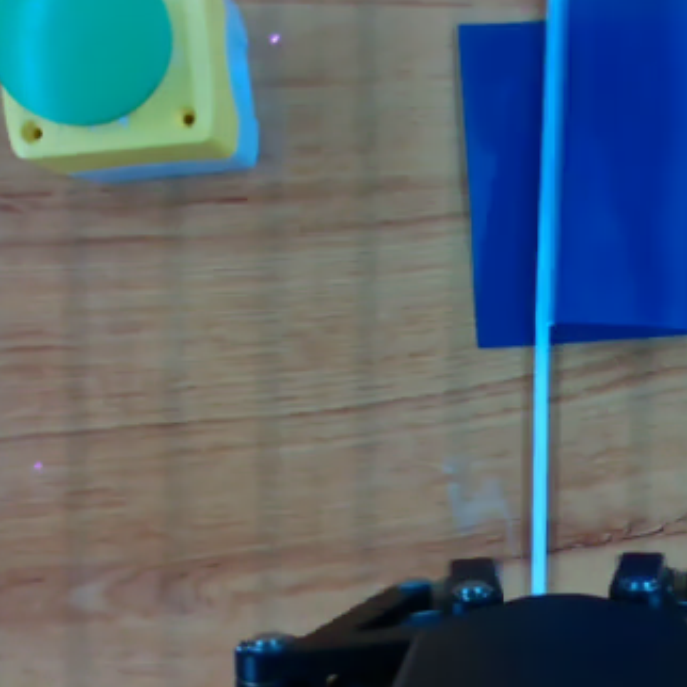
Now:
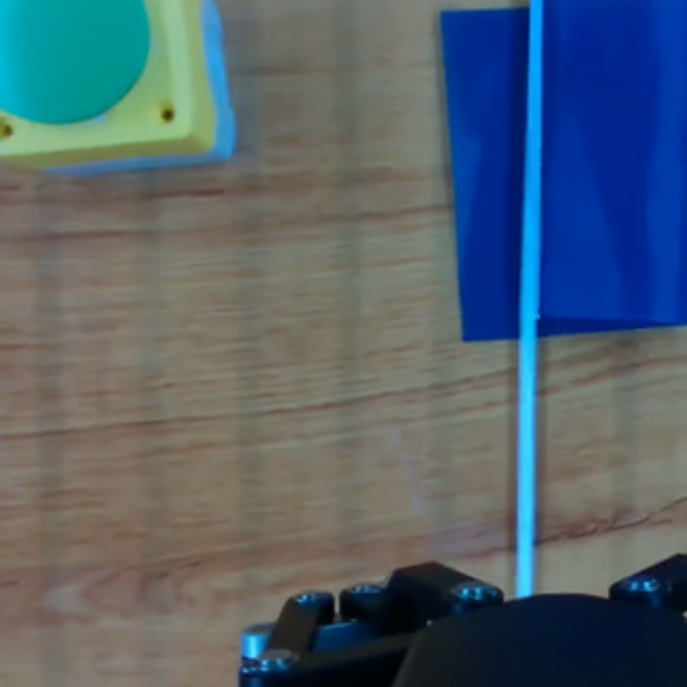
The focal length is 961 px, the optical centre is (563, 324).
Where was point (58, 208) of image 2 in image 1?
[90, 214]
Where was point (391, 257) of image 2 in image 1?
[408, 264]
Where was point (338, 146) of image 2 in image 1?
[358, 155]
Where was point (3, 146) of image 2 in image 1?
[33, 148]
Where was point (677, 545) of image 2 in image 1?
out of view
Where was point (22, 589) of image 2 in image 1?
[44, 586]
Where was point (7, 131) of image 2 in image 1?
[37, 134]
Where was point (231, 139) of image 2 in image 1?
[254, 147]
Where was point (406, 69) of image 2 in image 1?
[425, 81]
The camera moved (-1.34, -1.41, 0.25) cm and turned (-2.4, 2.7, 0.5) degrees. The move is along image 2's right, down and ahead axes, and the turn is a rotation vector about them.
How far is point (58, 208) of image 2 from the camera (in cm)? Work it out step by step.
Match in image 1: (90, 214)
Lens distortion: small
Corrected for the turn = (90, 214) rotated by (2.4, -2.7, -0.5) degrees = (28, 174)
Shift in y = 174 - 208 = -34 px
Pixels from centre = 174 - 324 = -150 px
Depth = (focal length · move down - pixels from centre · move ahead) / shift = (961 · (-1.41) - (-150) · 0.25) / (-34) = (-1355.01 - (-37.5)) / (-34) = -1317.51 / (-34) = 38.8 cm
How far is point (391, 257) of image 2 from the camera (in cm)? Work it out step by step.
Match in image 1: (408, 264)
Lens distortion: small
Corrected for the turn = (408, 264) rotated by (2.4, -2.7, -0.5) degrees = (360, 224)
Shift in y = 224 - 257 = -33 px
Pixels from centre = 224 - 324 = -100 px
Depth = (focal length · move down - pixels from centre · move ahead) / shift = (961 · (-1.41) - (-100) · 0.25) / (-33) = (-1355.01 - (-25)) / (-33) = -1330.01 / (-33) = 40.3 cm
